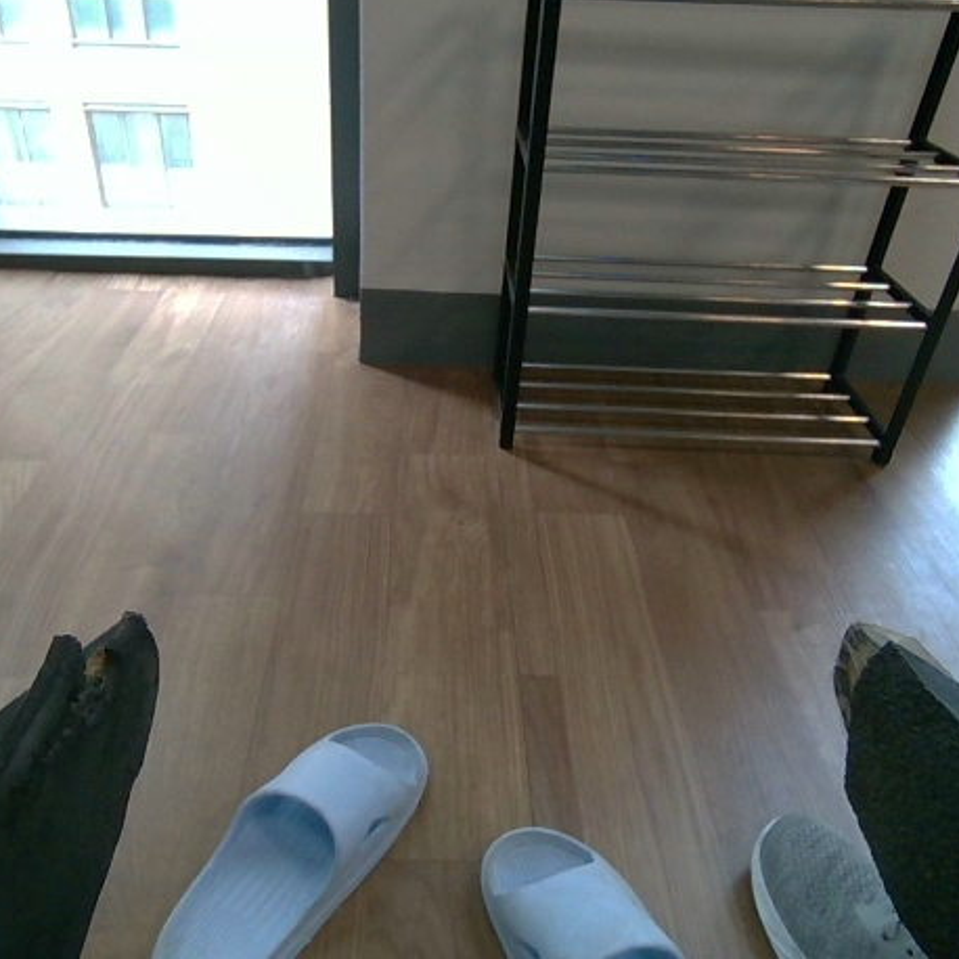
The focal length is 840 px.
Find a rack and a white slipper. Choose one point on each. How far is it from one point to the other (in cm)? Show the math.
Rack: pixel (844, 300), depth ≈ 114.3 cm
White slipper: pixel (304, 838), depth ≈ 56.0 cm
Difference in the image plane ≈ 82.0 cm
Depth difference = 114.3 - 56.0 = 58.3 cm
Total distance = √(difference in the image plane² + depth difference²) = √(82.0² + 58.3²) = 100.6 cm
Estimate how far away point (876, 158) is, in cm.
101.5
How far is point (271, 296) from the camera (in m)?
1.503
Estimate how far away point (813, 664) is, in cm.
75.4
